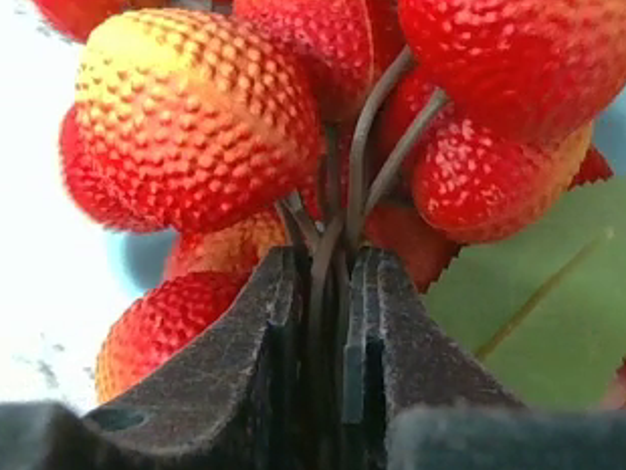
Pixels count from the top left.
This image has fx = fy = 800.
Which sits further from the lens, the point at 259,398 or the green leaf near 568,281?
the green leaf near 568,281
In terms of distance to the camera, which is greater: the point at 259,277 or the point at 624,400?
the point at 624,400
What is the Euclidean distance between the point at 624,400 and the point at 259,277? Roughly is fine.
11 cm
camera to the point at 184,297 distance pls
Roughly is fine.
14 cm
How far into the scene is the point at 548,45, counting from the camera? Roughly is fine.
11 cm
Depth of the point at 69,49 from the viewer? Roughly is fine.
34 cm
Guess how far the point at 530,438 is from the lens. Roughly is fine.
3 cm
